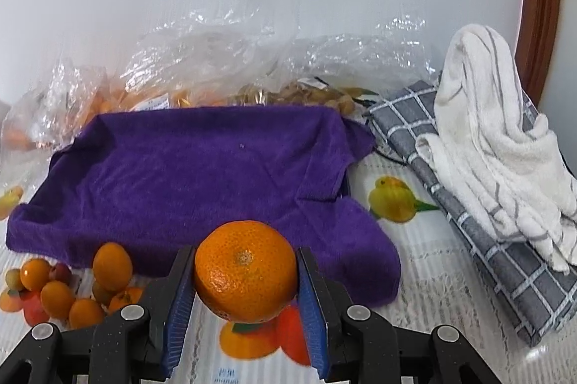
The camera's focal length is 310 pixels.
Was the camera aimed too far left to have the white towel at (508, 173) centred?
Yes.
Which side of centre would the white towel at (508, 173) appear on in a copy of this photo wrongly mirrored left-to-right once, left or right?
Left.
